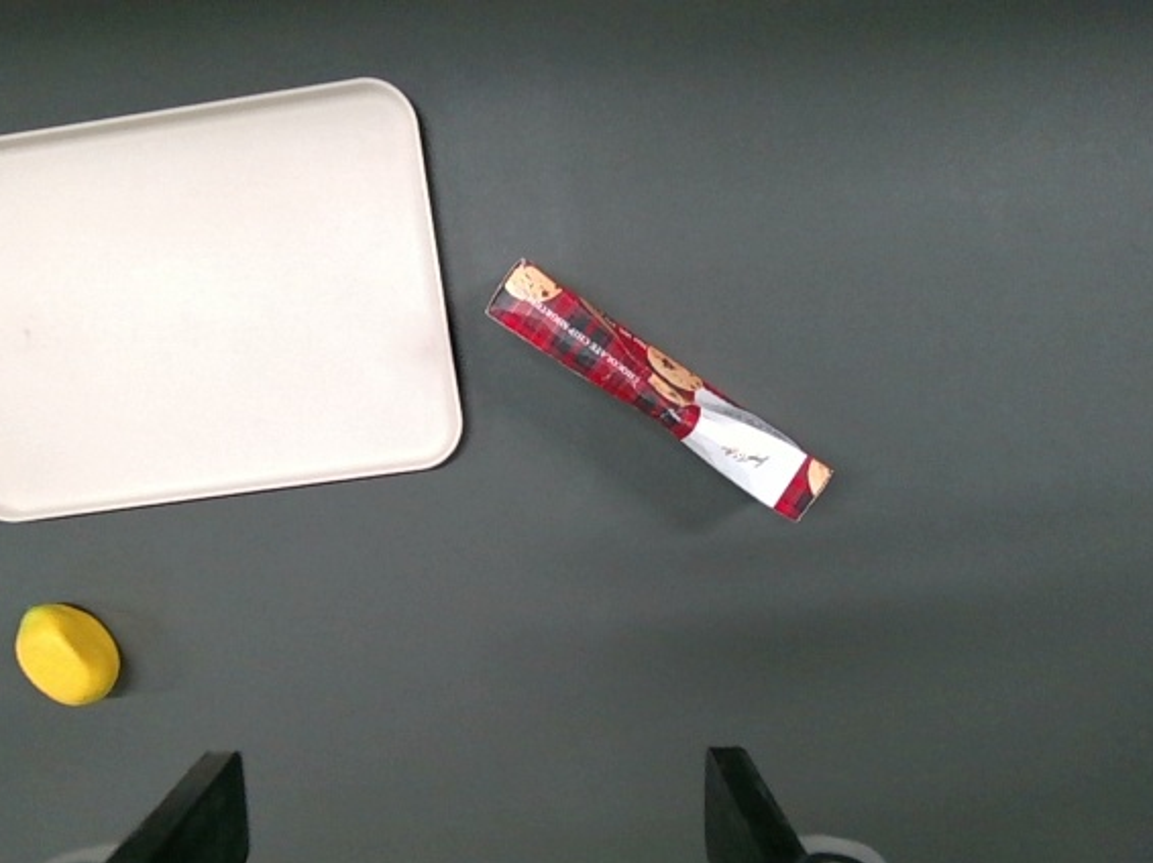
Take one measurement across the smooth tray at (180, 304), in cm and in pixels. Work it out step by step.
Real span ≈ 27.3 cm
Opposite edges: (144, 115), (204, 495)
Span in the image = sqrt((204 - 144)^2 + (495 - 115)^2) = 385 px
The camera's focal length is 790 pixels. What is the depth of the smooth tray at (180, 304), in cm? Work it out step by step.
Depth = focal length * real span / span in the image = 790 * 27.3 / 385 = 56.0 cm
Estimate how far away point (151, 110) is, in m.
0.55
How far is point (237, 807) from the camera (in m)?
0.14
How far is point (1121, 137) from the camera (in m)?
0.52
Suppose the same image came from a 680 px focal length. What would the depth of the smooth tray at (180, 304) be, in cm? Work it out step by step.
Depth = focal length * real span / span in the image = 680 * 27.3 / 385 = 48.2 cm
